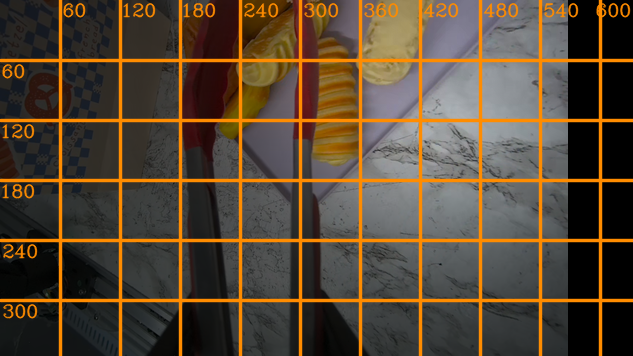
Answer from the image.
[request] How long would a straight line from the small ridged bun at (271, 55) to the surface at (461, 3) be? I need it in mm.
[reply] Approximately 233 mm
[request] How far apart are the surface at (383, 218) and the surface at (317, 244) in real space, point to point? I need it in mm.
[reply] Approximately 260 mm
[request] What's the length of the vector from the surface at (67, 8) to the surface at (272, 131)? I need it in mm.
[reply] Approximately 265 mm
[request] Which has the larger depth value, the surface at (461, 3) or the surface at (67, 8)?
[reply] The surface at (461, 3)
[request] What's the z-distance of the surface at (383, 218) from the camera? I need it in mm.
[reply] Approximately 319 mm
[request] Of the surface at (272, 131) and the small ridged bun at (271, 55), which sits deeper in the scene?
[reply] The surface at (272, 131)
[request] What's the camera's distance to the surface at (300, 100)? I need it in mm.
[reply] Approximately 95 mm
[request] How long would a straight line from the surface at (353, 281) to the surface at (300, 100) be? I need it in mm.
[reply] Approximately 287 mm
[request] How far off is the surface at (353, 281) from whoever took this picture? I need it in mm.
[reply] Approximately 327 mm
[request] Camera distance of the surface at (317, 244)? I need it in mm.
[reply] Approximately 84 mm
